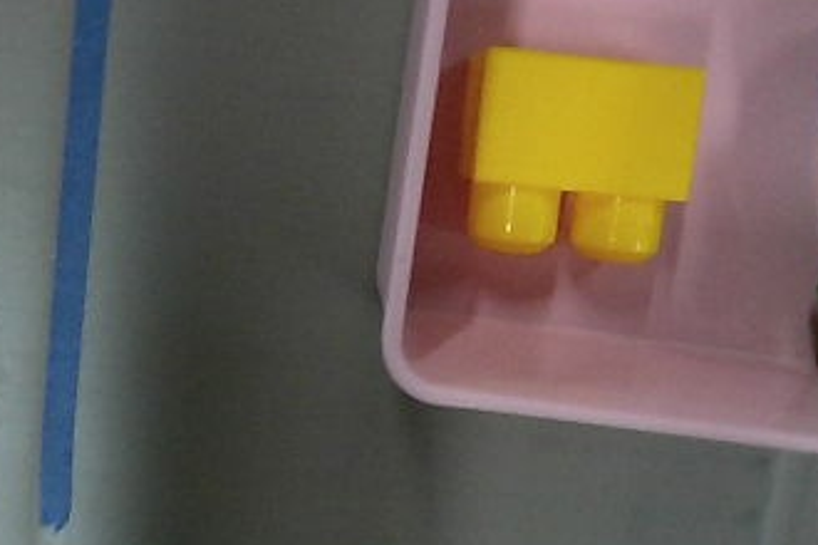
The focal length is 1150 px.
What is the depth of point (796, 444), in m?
0.279
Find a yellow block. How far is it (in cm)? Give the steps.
Location: (561, 125)
Endpoints: (466, 145), (693, 170)
Size in the image = sqrt((693 - 466)^2 + (170 - 145)^2) = 228 px
Real size: about 6.6 cm
Distance from the camera = focal length * real size / size in the image = 1150 * 6.6 / 228 = 33.3 cm
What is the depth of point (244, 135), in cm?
35.2
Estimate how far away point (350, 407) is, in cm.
37.1
